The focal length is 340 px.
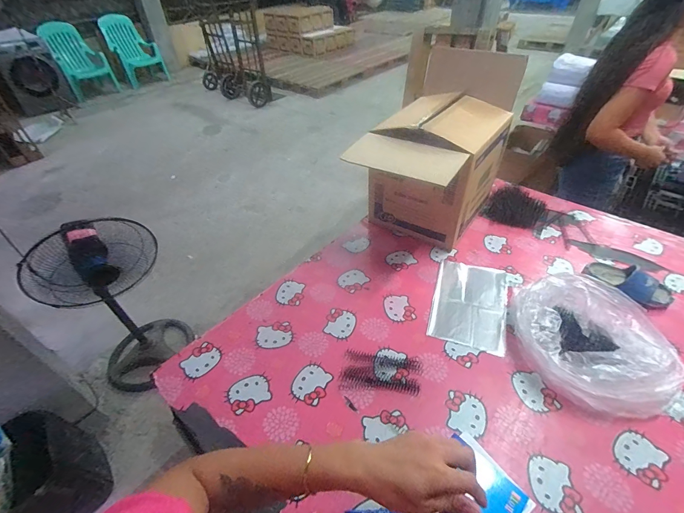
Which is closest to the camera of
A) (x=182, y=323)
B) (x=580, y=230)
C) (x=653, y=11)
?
(x=580, y=230)

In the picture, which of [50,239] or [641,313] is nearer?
[641,313]

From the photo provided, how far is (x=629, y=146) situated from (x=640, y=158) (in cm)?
8.9

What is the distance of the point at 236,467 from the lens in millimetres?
412

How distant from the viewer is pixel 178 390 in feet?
2.312

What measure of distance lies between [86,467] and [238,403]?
102.4cm

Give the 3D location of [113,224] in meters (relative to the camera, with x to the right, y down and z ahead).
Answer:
(-0.902, -0.125, 1.333)

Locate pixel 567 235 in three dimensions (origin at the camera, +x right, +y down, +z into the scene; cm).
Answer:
(68.7, -6.3, 102.9)

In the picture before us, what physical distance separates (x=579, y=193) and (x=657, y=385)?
3.689 feet

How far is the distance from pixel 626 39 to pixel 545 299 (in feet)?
3.843

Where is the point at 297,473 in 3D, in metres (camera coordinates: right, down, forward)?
(-0.052, 0.255, 0.396)

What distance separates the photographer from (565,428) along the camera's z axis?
2.035 feet

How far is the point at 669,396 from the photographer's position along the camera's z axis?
1.994 ft

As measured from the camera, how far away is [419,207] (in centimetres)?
97.1

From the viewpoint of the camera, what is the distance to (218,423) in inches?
25.72

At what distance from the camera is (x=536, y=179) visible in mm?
2283

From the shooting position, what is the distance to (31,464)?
44.92 inches

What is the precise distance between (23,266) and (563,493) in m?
1.626

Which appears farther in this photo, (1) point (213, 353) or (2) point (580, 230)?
(2) point (580, 230)

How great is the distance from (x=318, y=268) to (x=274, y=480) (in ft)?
2.001

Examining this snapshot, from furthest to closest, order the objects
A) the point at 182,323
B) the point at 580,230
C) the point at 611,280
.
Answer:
1. the point at 182,323
2. the point at 580,230
3. the point at 611,280

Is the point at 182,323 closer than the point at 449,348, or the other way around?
the point at 449,348

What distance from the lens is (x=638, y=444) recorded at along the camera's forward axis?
597 mm
